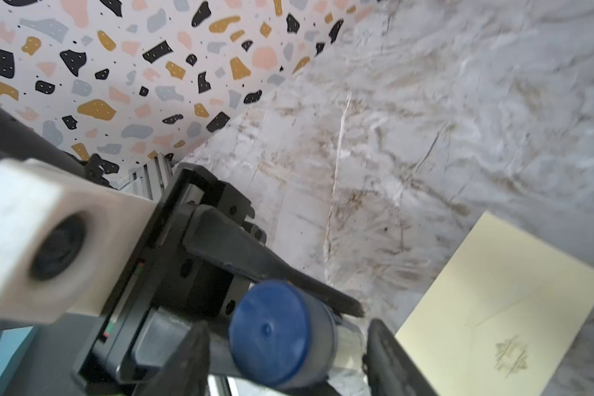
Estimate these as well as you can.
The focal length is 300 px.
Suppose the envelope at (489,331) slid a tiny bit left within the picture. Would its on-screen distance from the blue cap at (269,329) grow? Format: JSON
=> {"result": "no"}
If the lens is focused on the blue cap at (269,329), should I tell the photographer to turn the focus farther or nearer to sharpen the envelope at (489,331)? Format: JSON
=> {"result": "farther"}
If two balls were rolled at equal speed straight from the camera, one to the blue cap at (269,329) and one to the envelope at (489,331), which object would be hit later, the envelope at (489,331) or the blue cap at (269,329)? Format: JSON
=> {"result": "the envelope"}
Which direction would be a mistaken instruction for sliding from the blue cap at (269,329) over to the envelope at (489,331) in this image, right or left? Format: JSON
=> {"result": "left"}
